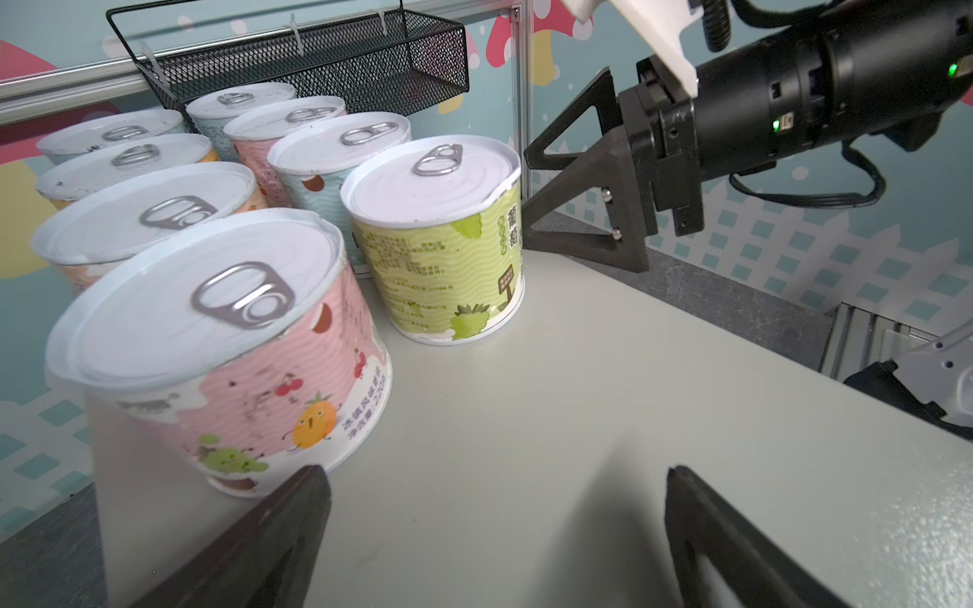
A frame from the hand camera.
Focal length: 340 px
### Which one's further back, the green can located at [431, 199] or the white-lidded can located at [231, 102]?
white-lidded can

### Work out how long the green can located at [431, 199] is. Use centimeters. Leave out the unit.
9.7

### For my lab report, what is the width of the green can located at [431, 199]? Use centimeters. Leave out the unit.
6.7

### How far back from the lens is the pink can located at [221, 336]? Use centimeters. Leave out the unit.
8.6

